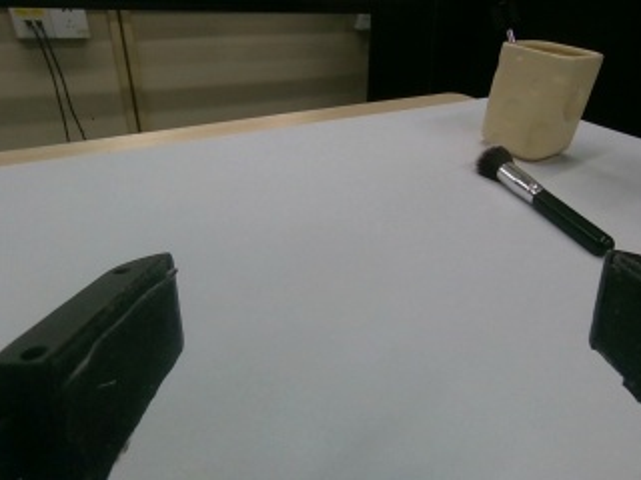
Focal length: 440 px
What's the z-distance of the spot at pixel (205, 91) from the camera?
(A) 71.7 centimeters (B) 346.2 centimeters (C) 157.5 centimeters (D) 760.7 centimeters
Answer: C
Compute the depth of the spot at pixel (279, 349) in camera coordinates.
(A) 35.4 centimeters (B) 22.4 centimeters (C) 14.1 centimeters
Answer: B
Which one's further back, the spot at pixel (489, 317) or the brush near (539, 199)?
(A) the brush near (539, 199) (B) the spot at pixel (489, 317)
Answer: A
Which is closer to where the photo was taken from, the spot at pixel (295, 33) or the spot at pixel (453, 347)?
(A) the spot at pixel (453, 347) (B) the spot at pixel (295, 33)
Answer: A
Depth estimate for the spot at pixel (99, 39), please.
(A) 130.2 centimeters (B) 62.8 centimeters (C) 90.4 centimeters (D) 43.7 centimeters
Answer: A
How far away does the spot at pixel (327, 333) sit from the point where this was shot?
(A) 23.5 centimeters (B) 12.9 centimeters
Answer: A
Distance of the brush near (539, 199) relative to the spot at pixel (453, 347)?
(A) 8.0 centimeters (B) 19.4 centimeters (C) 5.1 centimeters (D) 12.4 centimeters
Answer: B
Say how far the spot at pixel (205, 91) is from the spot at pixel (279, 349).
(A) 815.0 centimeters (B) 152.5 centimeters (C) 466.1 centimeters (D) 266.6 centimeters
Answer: B
